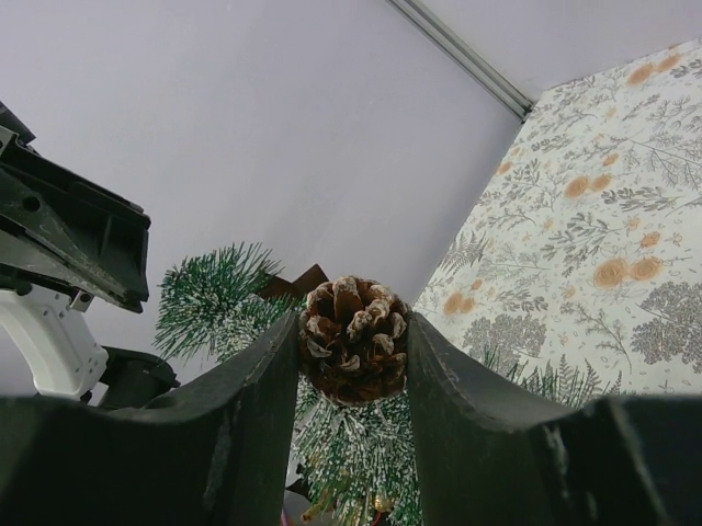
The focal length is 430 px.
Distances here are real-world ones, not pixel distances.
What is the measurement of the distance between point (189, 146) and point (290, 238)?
0.824 ft

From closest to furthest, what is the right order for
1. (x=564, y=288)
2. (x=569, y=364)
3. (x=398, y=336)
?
1. (x=398, y=336)
2. (x=569, y=364)
3. (x=564, y=288)

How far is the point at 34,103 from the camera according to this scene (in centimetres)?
71.4

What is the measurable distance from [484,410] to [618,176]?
0.624m

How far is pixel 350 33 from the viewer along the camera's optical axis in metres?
0.825

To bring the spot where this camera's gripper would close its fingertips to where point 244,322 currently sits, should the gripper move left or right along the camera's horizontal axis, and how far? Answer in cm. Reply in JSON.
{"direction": "left", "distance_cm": 5.5}

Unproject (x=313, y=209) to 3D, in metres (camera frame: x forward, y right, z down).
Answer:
(0.862, -0.084, -0.116)

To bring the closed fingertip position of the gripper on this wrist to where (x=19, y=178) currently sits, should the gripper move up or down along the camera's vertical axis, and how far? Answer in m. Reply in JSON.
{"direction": "up", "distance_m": 0.069}

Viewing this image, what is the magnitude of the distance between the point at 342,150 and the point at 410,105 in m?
0.172

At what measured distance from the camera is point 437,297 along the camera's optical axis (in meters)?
0.800

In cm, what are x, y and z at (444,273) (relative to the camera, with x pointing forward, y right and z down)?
(82.3, 17.1, 1.1)

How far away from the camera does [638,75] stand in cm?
65.0

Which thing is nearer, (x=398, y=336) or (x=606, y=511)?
(x=606, y=511)

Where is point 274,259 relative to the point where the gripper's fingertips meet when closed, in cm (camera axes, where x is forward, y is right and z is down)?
(70.9, -15.9, -3.6)

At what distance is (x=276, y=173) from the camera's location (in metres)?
0.832

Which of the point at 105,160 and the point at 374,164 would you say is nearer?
the point at 105,160

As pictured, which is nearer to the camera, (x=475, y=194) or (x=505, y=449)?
(x=505, y=449)

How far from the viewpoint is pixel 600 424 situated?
0.110 ft

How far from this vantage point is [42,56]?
2.320ft

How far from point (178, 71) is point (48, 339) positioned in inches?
21.32

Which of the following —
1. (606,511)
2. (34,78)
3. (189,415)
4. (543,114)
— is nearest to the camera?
(606,511)

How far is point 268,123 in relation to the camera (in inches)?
32.04

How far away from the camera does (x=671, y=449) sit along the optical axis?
0.102 ft

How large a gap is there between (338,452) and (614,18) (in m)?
0.742

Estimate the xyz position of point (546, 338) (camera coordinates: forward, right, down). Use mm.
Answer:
(532, 238, 88)

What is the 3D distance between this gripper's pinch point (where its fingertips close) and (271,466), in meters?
0.065

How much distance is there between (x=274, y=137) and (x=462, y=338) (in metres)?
0.505
